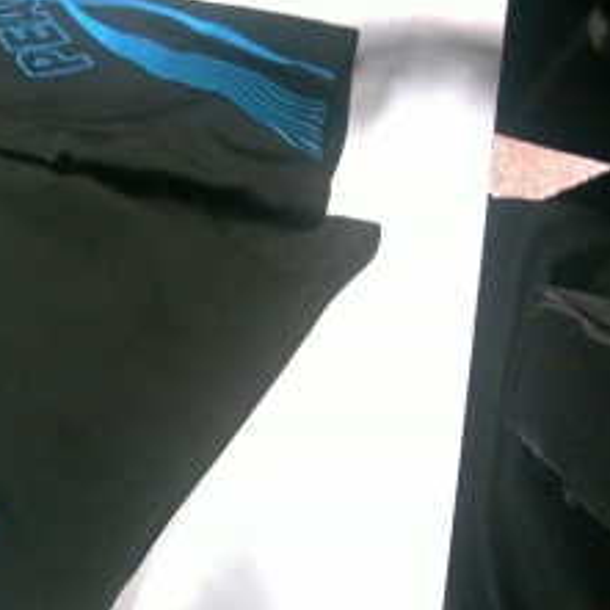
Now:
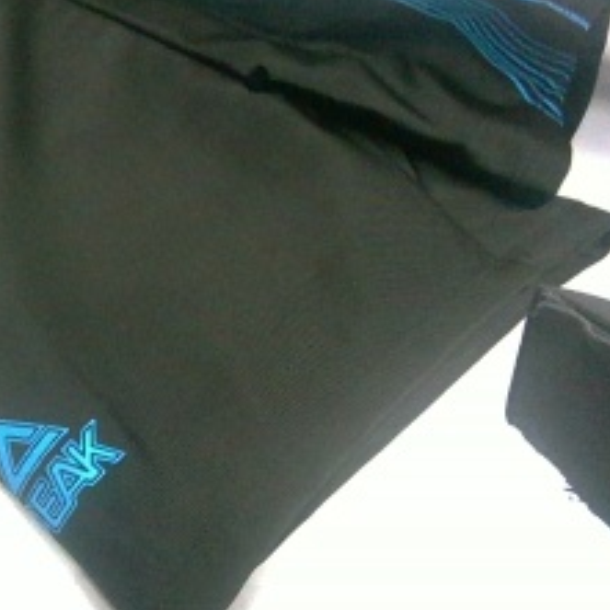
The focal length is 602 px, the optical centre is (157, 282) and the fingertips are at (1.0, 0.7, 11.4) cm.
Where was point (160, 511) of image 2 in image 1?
[24, 556]
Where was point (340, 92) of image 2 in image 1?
[138, 163]
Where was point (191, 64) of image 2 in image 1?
[3, 160]
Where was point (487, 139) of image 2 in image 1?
[264, 180]
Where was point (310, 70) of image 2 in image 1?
[108, 148]
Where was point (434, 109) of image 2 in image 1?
[217, 163]
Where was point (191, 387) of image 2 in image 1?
[40, 440]
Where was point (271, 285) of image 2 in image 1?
[102, 337]
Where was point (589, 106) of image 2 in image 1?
[346, 141]
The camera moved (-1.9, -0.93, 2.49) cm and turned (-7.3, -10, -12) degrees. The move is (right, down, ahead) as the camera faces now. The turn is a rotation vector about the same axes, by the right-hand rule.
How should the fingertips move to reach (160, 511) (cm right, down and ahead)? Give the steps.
In image 1: (24, 556)
Lens distortion: small
Corrected for the turn = (24, 556) rotated by (7.3, 10, 12) degrees = (92, 442)
Parallax in y = 442 − 511 = -69 px
Pixels from centre = 442 − 282 = 160 px
Depth = (focal length × move down − pixels from centre × move ahead) / parallax = (602 × (-0.93) − 160 × 2.49) / (-69) = (-559.86 − 398.4) / (-69) = -958.26 / (-69) = 13.9 cm
Right of the camera = (x − centre x) × depth / focal length = (160 − 157) × 13.9 / 602 = 0.1 cm
Down from the camera = (y − centre y) × depth / focal length = (511 − 282) × 13.9 / 602 = 5.3 cm
From the fingertips = (right, down, depth) − fingertips = (0.1, 5.3, 13.9) − (1.0, 0.7, 11.4) = (-0.9, 4.6, 2.5) cm
Would the fingertips close on that exact spot? no
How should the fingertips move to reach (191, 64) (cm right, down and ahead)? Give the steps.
In image 1: (3, 160)
Lens distortion: small
Corrected for the turn = (3, 160) rotated by (7.3, 10, 12) degrees = (144, 63)
Parallax in x = 144 − 191 = -47 px
Pixels from centre = 144 − 157 = -13 px
Depth = (focal length × move right − pixels from centre × move ahead) / parallax = (602 × (-1.9) − (-13) × 2.49) / (-47) = (-1143.8 − (-32.37)) / (-47) = -1111.43 / (-47) = 23.6 cm
Right of the camera = (x − centre x) × depth / focal length = (191 − 157) × 23.6 / 602 = 1.3 cm
Down from the camera = (y − centre y) × depth / focal length = (64 − 282) × 23.6 / 602 = -8.5 cm
From the fingertips = (right, down, depth) − fingertips = (1.3, -8.5, 23.6) − (1.0, 0.7, 11.4) = (0.3, -9.2, 12.2) cm
Would the fingertips close on that exact spot? no
